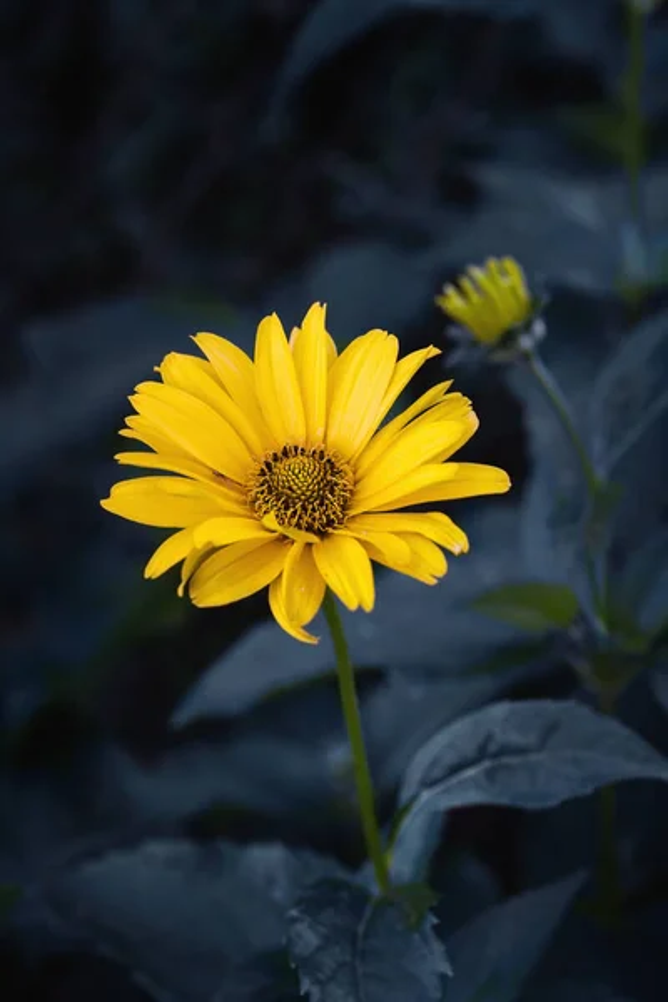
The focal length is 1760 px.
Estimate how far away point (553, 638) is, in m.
0.36
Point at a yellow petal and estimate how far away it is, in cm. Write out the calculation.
Pixel: (450, 485)
Endpoints: (351, 511), (506, 473)
Span in the image = √((506 − 351)² + (511 − 473)²) = 160 px
Physical span ≈ 2.6 cm
Distance from the camera = focal length × physical span ÷ span in the image = 1760 × 2.6 ÷ 160 = 28.6 cm
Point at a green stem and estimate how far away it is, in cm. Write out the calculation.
Pixel: (356, 743)
Endpoints: (329, 593), (383, 890)
Span in the image = √((383 − 329)² + (890 − 593)²) = 302 px
Physical span ≈ 5.0 cm
Distance from the camera = focal length × physical span ÷ span in the image = 1760 × 5.0 ÷ 302 = 29.1 cm
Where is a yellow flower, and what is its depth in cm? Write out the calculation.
Pixel: (296, 468)
Endpoints: (119, 461), (503, 471)
Span in the image = √((503 − 119)² + (471 − 461)²) = 384 px
Physical span ≈ 6.4 cm
Distance from the camera = focal length × physical span ÷ span in the image = 1760 × 6.4 ÷ 384 = 29.3 cm
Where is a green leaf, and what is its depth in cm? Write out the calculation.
Pixel: (186, 907)
Endpoints: (62, 917), (343, 870)
Span in the image = √((343 − 62)² + (917 − 870)²) = 285 px
Physical span ≈ 5.4 cm
Distance from the camera = focal length × physical span ÷ span in the image = 1760 × 5.4 ÷ 285 = 33.3 cm
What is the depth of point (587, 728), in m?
0.30
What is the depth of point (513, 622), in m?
0.35
